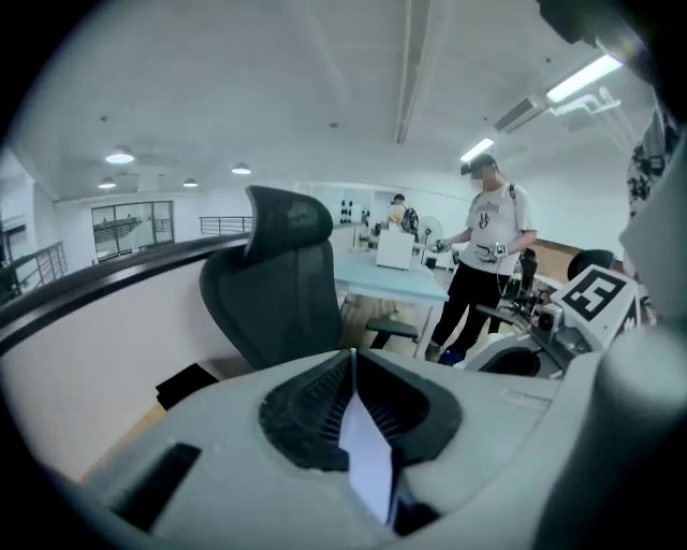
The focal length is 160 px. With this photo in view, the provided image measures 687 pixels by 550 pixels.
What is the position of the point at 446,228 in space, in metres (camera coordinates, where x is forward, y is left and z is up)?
(4.201, -2.785, 1.243)

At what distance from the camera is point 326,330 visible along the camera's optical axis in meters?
0.62

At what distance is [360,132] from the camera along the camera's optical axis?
142.42 inches

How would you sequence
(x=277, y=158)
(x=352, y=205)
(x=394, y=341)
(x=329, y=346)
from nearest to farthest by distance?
1. (x=329, y=346)
2. (x=394, y=341)
3. (x=277, y=158)
4. (x=352, y=205)

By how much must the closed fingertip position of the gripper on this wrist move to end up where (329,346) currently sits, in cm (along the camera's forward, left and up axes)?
(51.7, 9.2, -25.6)

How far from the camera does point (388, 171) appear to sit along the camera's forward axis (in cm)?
400.9

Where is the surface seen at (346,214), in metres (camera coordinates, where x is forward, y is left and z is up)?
(5.590, 0.115, 2.035)

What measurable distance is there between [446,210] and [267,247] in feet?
16.45

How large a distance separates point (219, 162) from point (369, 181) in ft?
16.21

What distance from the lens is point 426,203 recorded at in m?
4.14

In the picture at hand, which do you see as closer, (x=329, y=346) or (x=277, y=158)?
(x=329, y=346)

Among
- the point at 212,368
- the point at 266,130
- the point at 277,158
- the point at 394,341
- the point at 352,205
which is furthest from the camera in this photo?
the point at 352,205

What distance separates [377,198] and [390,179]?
1020mm

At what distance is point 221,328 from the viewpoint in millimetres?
261

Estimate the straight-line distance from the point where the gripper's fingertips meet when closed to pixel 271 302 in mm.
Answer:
340

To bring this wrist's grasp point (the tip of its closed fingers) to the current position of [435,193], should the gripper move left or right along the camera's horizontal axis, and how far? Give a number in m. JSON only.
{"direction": "right", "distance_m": 2.382}

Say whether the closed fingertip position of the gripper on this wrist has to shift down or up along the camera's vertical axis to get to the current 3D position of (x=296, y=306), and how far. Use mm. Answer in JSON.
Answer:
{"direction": "down", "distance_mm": 53}

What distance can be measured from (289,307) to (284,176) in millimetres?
5301

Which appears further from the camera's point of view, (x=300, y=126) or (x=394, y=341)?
(x=300, y=126)

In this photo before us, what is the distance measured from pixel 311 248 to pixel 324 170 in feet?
15.41

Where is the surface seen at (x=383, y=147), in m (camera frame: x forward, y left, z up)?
(3.753, -0.935, 3.380)

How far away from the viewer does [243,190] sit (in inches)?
176.98

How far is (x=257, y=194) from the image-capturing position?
30.6cm

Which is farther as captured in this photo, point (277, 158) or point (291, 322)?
point (277, 158)

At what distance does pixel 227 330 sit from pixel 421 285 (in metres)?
0.97

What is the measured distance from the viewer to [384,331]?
0.72 metres

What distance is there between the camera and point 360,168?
409.0 centimetres
